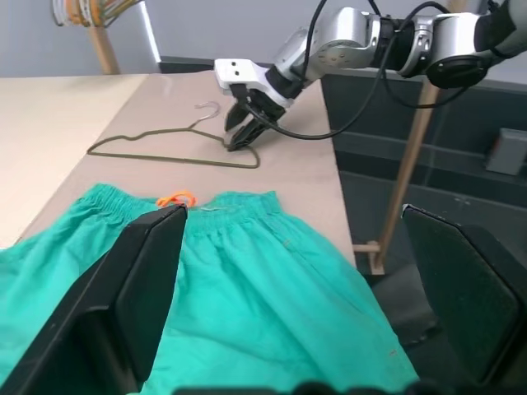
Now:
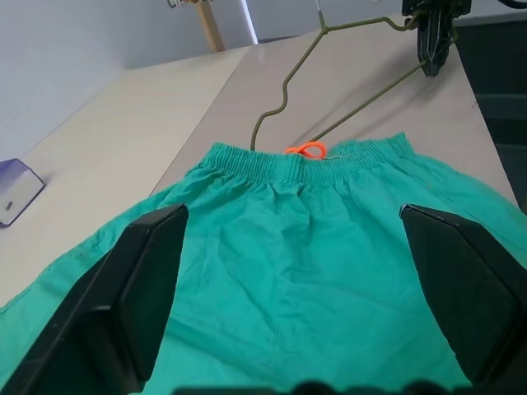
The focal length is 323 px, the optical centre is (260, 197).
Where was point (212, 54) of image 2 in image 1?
[104, 76]
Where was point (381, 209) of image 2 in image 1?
[248, 263]
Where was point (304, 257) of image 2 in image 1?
[178, 308]
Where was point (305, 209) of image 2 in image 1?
[183, 261]
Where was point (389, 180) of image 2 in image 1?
[257, 235]
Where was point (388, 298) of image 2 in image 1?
[247, 344]
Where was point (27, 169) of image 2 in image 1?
out of view
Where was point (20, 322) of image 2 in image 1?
out of view
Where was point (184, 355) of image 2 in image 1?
out of view
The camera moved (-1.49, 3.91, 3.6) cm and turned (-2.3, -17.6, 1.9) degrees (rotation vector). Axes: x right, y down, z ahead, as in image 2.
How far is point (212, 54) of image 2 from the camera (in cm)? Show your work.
Match in image 1: (104, 76)
Lens distortion: small
With the camera's turn undone = (104, 76) rotated by (2.3, 17.6, -1.9) degrees = (209, 76)
Parallax in y = 76 − 54 = 22 px
Pixels from centre = 76 − 197 = -121 px
Depth = (focal length × move down − pixels from centre × move ahead) ÷ parallax = (323 × 3.91 − (-121) × 3.6) ÷ 22 = (1262.93 − (-435.6)) ÷ 22 = 1698.53 ÷ 22 = 77.2 cm
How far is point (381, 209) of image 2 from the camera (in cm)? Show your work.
Match in image 1: (248, 263)
Lens distortion: small
With the camera's turn undone = (248, 263) rotated by (2.3, 17.6, -1.9) degrees = (351, 250)
Parallax in y = 250 − 209 = 41 px
Pixels from centre = 250 − 197 = 53 px
Depth = (focal length × move down − pixels from centre × move ahead) ÷ parallax = (323 × 3.91 − 53 × 3.6) ÷ 41 = (1262.93 − 190.8) ÷ 41 = 1072.13 ÷ 41 = 26.1 cm
